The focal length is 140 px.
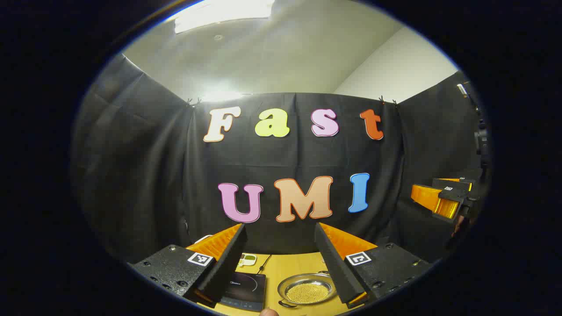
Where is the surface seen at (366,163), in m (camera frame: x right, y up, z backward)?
(0.539, -0.018, -0.767)

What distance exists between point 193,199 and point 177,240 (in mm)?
419

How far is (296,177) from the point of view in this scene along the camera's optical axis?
79.7 cm

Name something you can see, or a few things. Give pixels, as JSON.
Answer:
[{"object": "pot", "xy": [307, 289]}]

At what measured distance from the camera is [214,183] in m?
0.84

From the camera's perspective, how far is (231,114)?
925 millimetres

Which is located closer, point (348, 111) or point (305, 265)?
point (305, 265)

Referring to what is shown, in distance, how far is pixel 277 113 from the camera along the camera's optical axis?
88.8cm

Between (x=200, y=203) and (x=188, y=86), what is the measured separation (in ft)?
8.38

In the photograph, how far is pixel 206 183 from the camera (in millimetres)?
846

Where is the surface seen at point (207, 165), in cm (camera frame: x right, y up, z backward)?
(-50.6, -4.0, -86.6)

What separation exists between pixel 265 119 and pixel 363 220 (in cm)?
100.3

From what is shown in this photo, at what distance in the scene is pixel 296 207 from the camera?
0.77 meters

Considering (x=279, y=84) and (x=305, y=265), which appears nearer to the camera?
(x=305, y=265)

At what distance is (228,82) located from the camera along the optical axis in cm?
204.1

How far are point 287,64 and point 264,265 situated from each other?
2.64 m

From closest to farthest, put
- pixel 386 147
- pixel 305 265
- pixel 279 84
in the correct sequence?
1. pixel 305 265
2. pixel 386 147
3. pixel 279 84

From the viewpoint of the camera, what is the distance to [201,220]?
80.4 centimetres
